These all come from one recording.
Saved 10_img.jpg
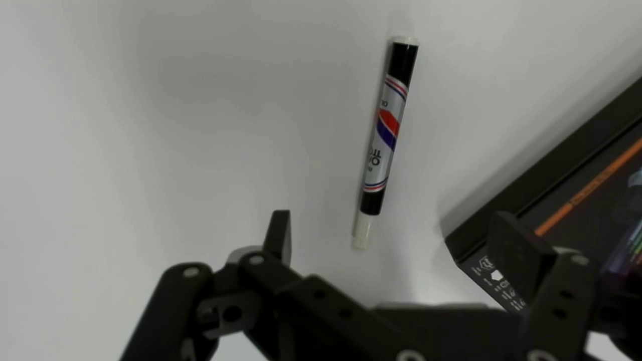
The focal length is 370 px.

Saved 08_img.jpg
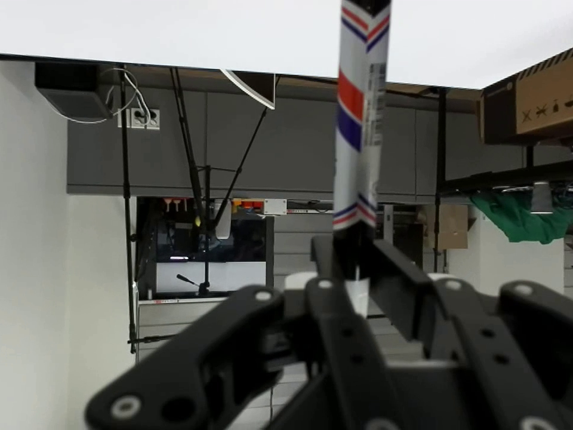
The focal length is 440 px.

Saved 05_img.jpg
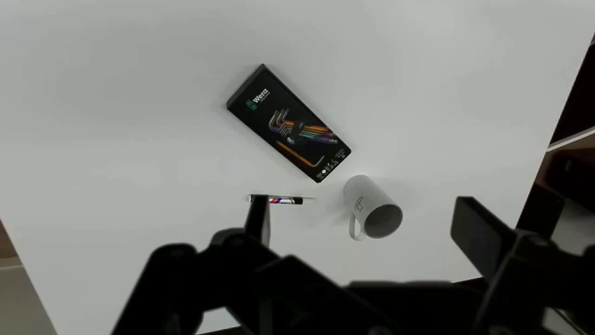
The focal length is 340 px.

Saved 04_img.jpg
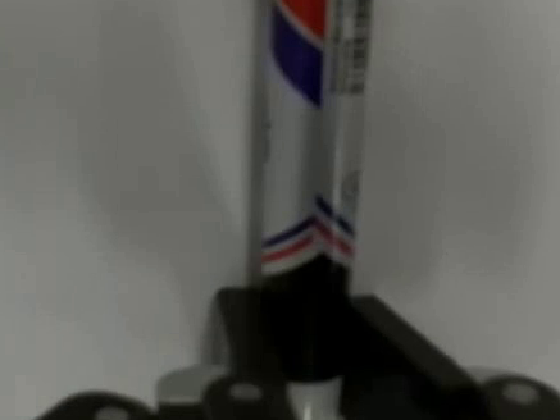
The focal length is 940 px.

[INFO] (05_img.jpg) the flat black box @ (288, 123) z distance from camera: 0.617 m
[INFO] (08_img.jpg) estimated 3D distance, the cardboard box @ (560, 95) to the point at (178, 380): 2.219 m
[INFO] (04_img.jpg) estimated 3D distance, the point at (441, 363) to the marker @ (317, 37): 0.052 m
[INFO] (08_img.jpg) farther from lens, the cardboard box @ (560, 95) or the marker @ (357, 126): The cardboard box
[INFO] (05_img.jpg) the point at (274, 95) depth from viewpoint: 0.586 m
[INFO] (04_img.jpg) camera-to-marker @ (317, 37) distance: 0.146 m
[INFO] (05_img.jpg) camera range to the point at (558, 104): 0.810 m
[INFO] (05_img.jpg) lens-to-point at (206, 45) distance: 0.550 m
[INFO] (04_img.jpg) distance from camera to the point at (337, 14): 0.145 m
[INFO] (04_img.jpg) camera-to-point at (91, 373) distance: 0.171 m
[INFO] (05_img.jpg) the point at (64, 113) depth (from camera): 0.545 m
